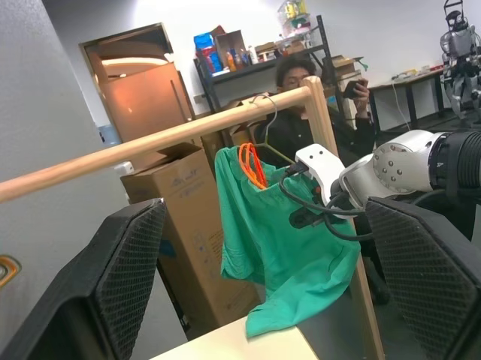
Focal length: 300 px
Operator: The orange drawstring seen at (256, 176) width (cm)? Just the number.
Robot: 3.2
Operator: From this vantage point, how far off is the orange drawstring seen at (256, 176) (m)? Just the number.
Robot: 0.492
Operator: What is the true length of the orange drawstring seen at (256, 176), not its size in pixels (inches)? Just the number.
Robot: 3.2
